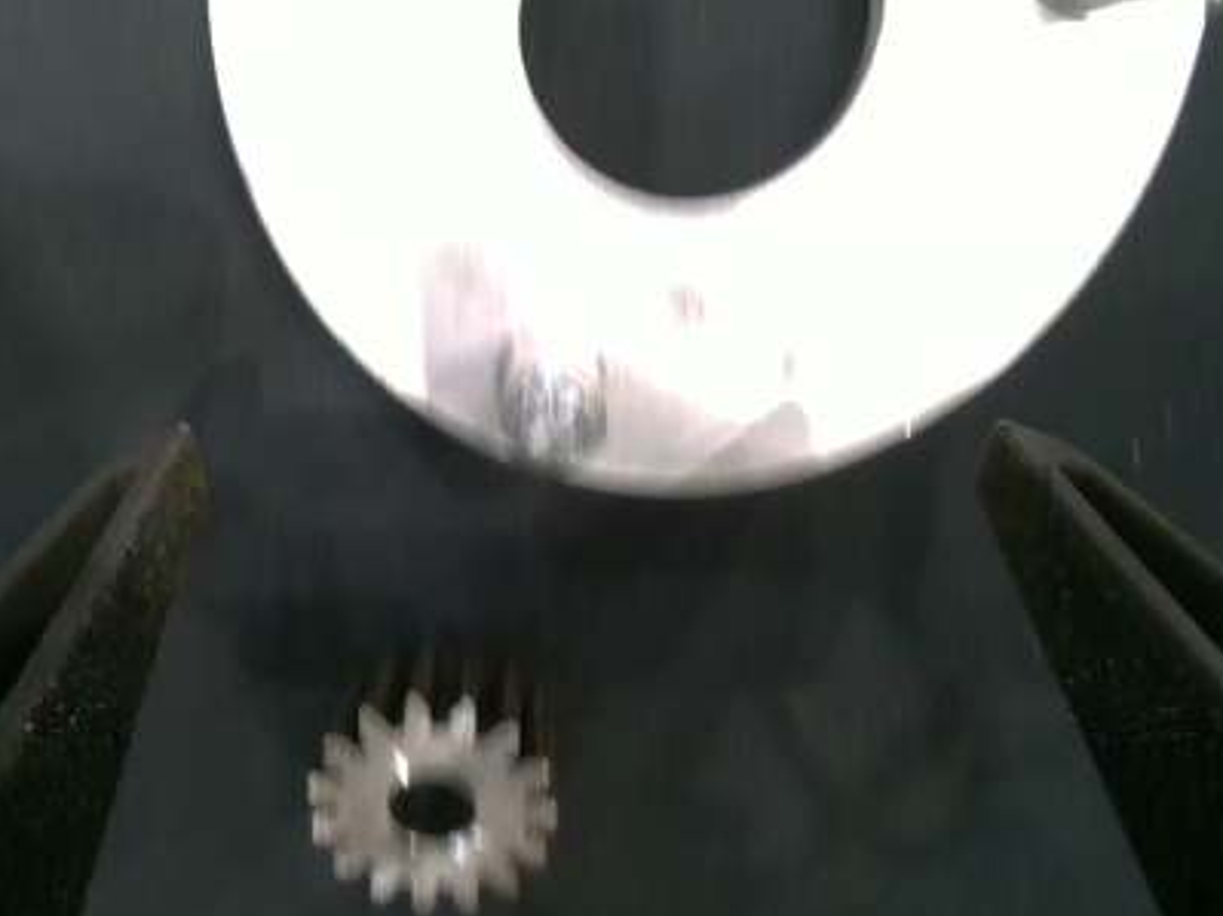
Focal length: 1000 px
Q1. How much jaw opening does the gear require? (Unit: cm)
A1. approximately 4.1 cm

Q2. Along the viewing direction, how far away is the gear? (Unit: cm)
A2. approximately 17.3 cm

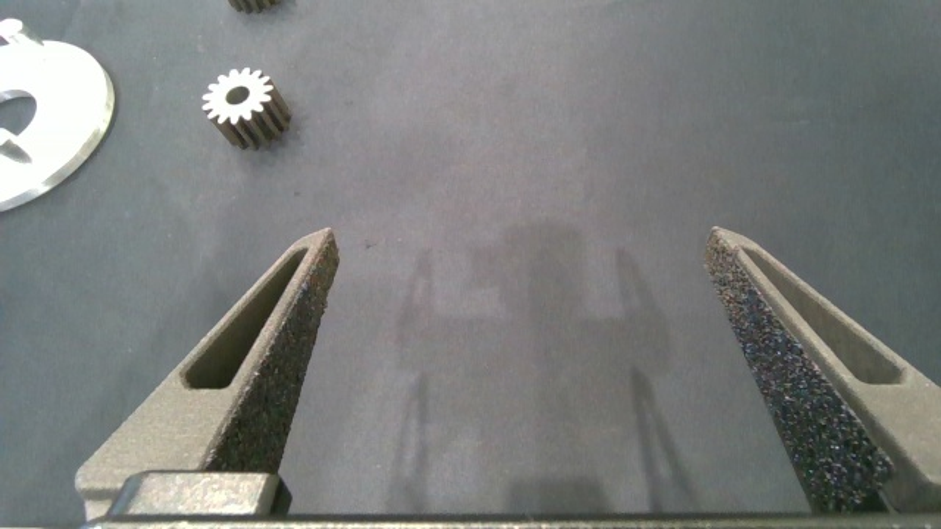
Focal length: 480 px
Q3. Along the viewing direction, how far away is the gear seen at (246, 109)? (Unit: cm)
A3. approximately 27.4 cm

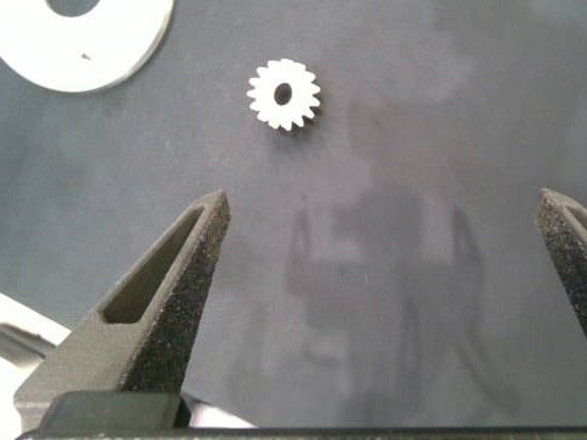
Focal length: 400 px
Q4. Along the viewing direction, how far away is the gear? (Unit: cm)
A4. approximately 24.9 cm

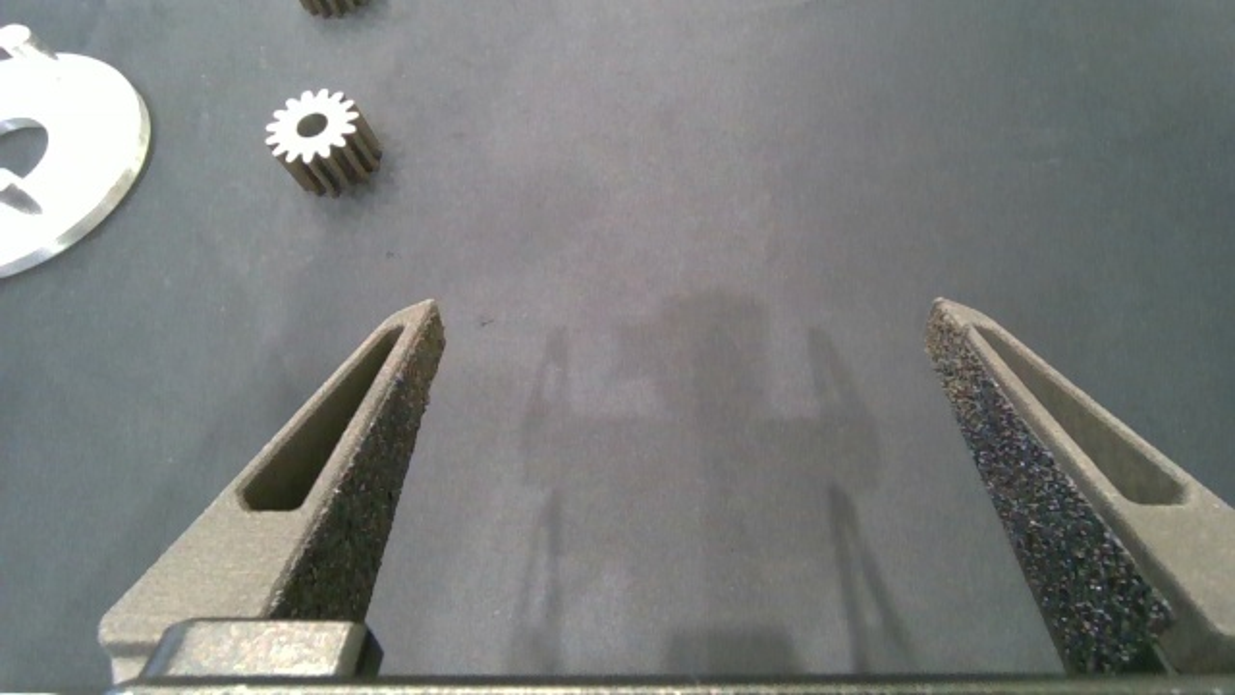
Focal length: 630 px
Q5. Along the viewing direction, how far away is the gear seen at (323, 143)? (Unit: cm)
A5. approximately 27.4 cm

